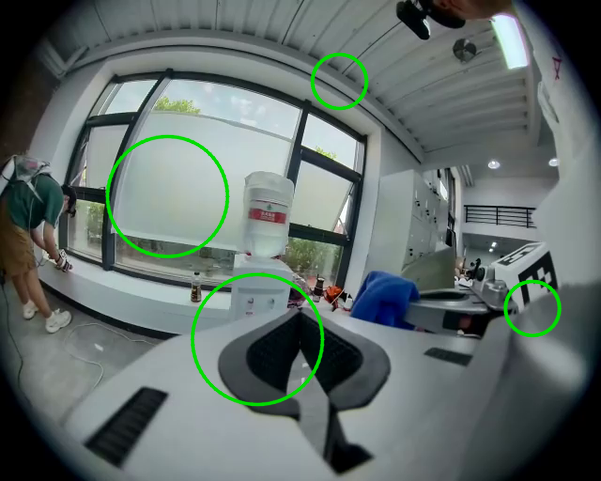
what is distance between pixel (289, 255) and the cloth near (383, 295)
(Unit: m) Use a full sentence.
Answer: Between pixel (289, 255) and the cloth near (383, 295), the distance is 1.50 metres.
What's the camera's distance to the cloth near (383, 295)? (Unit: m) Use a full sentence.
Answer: Measured from the camera, the cloth near (383, 295) is 0.13 metres away.
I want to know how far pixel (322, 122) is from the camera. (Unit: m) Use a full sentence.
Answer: The distance between the lens and pixel (322, 122) is 1.43 metres.
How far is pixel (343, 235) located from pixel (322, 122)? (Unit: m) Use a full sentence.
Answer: Measured point to point, pixel (343, 235) and pixel (322, 122) are 1.42 metres apart.
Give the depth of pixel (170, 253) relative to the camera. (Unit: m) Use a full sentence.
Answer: Looking through the camera, pixel (170, 253) is about 1.04 metres away.
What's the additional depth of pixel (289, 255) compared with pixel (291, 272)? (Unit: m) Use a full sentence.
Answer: Compared with pixel (291, 272), pixel (289, 255) is farther from the lens by 0.89 metres.
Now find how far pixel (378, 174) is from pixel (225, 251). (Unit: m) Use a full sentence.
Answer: As the crow flies, pixel (225, 251) to pixel (378, 174) is 1.83 metres.
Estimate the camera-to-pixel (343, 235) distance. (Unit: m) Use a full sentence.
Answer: The camera sees pixel (343, 235) at a depth of 1.64 metres.
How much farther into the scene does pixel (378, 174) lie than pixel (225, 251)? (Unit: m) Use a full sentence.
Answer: The front-to-back separation from pixel (225, 251) back to pixel (378, 174) is 0.19 metres.
